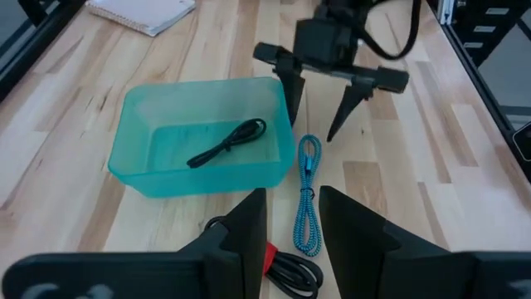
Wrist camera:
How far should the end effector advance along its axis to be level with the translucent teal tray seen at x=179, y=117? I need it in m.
Moving straight along its axis, the tool tip reaches the level of the translucent teal tray seen at x=179, y=117 after 0.264 meters.

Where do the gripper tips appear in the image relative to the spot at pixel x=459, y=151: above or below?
In the image, the gripper tips are below the spot at pixel x=459, y=151.

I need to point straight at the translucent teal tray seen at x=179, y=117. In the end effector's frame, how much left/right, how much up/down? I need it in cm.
The sideways and vertical offset from the gripper's axis to the translucent teal tray seen at x=179, y=117 is 13.2 centimeters left and 2.5 centimeters down.

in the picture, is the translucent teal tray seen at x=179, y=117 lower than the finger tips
No.

